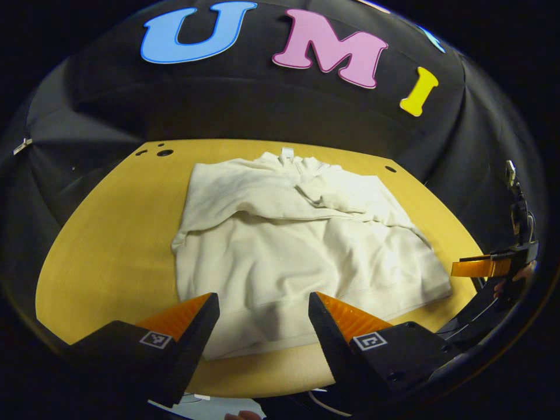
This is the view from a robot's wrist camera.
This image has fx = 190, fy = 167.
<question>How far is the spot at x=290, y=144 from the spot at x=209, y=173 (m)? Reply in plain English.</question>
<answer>Straight-line distance, the spot at x=290, y=144 to the spot at x=209, y=173: 0.371 m.</answer>
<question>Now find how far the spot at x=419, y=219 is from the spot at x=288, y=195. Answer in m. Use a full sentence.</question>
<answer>As the crow flies, the spot at x=288, y=195 to the spot at x=419, y=219 is 0.376 m.</answer>
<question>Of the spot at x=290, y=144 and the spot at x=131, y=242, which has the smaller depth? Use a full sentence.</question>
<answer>Comparing the spot at x=290, y=144 with the spot at x=131, y=242, the nearer to the camera is the spot at x=131, y=242.</answer>
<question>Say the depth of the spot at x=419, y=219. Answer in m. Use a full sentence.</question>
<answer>The distance from the camera to the spot at x=419, y=219 is 0.402 m.</answer>
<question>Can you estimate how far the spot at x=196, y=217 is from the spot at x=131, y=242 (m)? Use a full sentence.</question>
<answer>A straight line from the spot at x=131, y=242 to the spot at x=196, y=217 would be 0.123 m long.</answer>
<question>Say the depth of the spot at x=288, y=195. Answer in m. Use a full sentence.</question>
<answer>From where the picture was taken, the spot at x=288, y=195 is about 0.319 m away.</answer>
